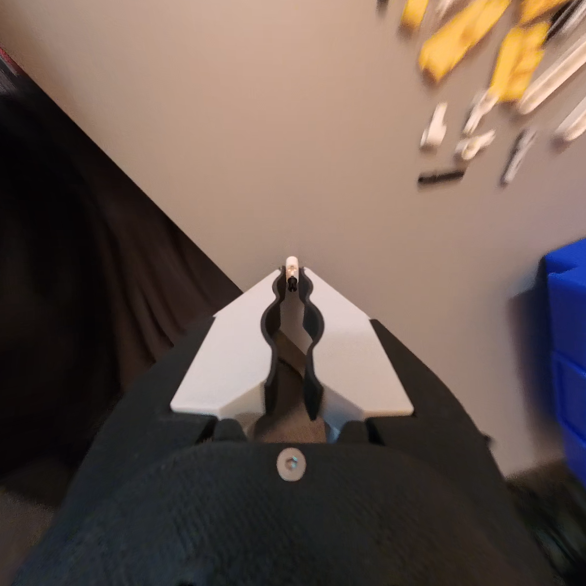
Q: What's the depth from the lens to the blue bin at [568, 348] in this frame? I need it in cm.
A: 14.6 cm
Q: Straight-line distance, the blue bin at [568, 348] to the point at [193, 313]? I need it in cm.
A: 28.1 cm
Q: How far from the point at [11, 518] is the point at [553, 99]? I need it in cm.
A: 59.1 cm
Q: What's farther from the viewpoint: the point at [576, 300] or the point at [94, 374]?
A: the point at [94, 374]
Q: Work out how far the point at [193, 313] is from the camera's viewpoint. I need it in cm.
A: 24.9 cm
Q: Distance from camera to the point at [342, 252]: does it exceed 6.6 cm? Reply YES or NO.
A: YES
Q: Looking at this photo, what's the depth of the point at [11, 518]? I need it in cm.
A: 28.4 cm
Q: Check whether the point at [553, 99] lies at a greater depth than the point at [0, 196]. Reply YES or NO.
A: NO
